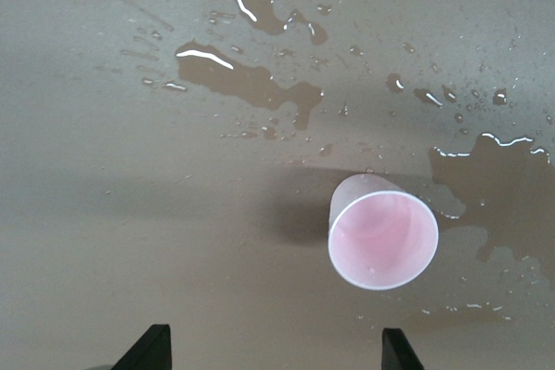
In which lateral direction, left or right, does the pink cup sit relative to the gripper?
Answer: right
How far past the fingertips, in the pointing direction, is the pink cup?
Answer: 0.168 m
